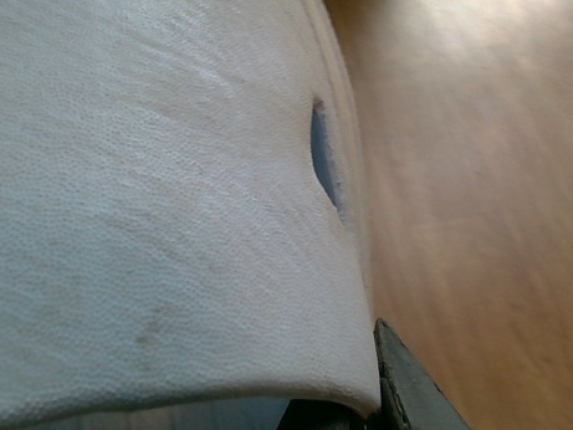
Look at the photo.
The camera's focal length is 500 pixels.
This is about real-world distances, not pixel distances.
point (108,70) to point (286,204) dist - 3.2 cm
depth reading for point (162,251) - 6.4 cm
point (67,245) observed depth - 6.3 cm
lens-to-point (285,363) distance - 6.9 cm
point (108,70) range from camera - 7.2 cm
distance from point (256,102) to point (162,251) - 2.6 cm
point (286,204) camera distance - 6.7 cm
